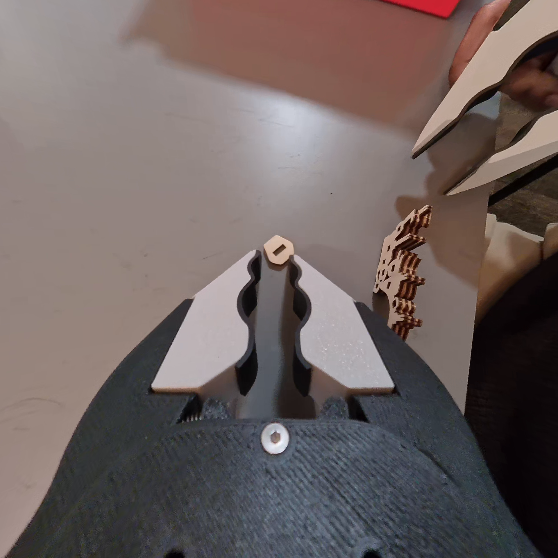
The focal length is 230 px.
From the lens, the grey table at (151,181) is about 0.165m away.
The distance from the camera to pixel (432,379) comes out to 0.067m.
Between the small wooden washer at (278,253) and the red sheet at (419,7), the nearer to the camera turns out to be the small wooden washer.
Relative to the camera, pixel (197,123) sits at a depth of 0.178m.
In camera coordinates, pixel (1,487) has a depth of 0.120m.
From where the picture was taken, pixel (531,420) is about 0.160m away.
The distance from the camera to pixel (275,230) is 0.162m.
The distance between the lens and pixel (383,271) is 0.150m.
